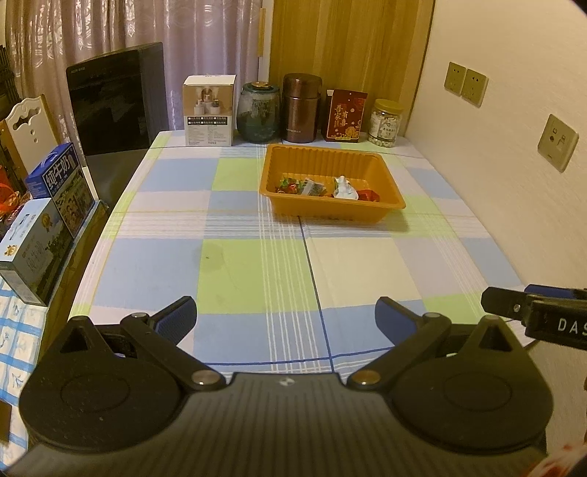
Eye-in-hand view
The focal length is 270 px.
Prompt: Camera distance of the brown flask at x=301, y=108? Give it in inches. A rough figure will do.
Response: About 28 inches.

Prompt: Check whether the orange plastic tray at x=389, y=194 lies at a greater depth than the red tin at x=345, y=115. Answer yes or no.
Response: No

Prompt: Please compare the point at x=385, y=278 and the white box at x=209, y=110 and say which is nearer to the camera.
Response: That's the point at x=385, y=278.

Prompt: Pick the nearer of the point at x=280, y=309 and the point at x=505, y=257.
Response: The point at x=280, y=309.

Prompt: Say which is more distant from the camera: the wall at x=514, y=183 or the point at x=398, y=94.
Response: The point at x=398, y=94 lies farther out.

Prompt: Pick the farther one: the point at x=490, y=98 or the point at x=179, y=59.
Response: Farther: the point at x=179, y=59

